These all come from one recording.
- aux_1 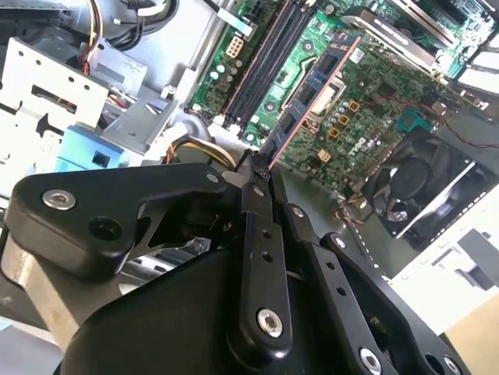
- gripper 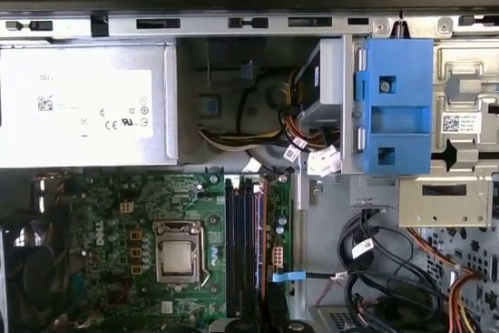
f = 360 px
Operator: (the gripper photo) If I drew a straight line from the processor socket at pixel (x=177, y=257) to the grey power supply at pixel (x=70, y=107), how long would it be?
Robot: 19.8 cm.
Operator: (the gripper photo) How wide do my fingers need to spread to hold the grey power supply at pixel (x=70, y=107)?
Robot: 7.5 cm.
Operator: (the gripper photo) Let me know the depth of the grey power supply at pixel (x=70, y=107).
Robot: 23.1 cm.
